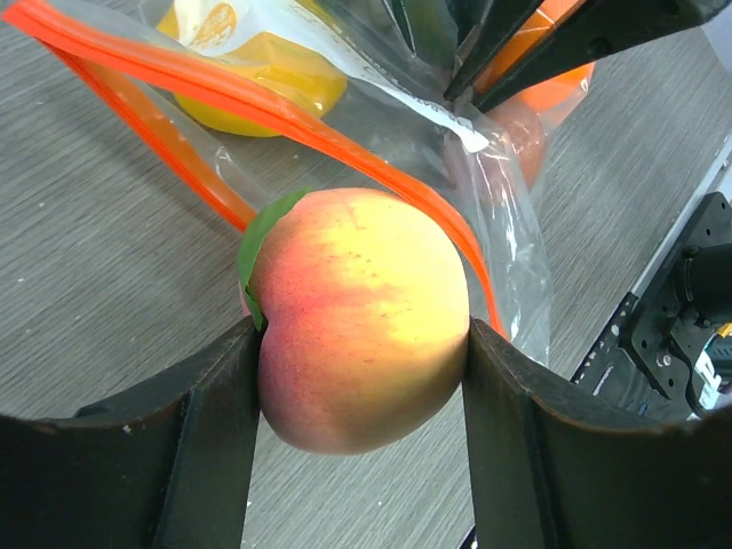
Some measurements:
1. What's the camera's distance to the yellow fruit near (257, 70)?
187 mm
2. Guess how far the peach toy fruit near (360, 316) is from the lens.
114 mm
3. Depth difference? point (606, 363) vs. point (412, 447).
77 mm
